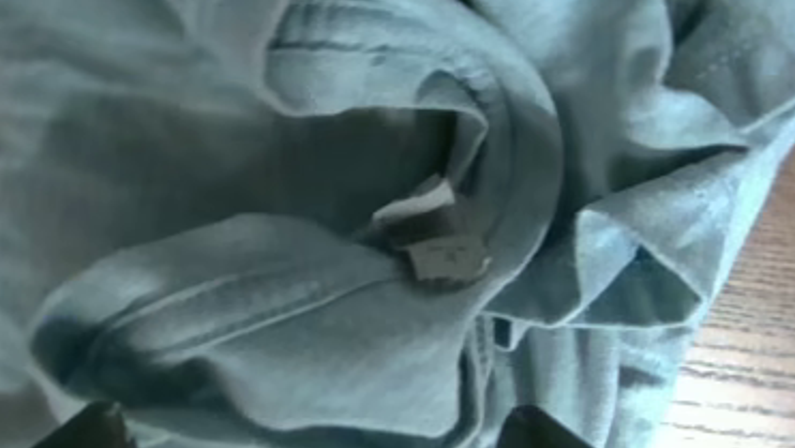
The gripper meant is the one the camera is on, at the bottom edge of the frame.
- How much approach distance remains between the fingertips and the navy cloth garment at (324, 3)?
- approx. 3.3 inches
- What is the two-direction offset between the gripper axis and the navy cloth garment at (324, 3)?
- 0.1 inches right, then 1.7 inches up
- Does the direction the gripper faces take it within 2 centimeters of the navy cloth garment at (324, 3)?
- nope
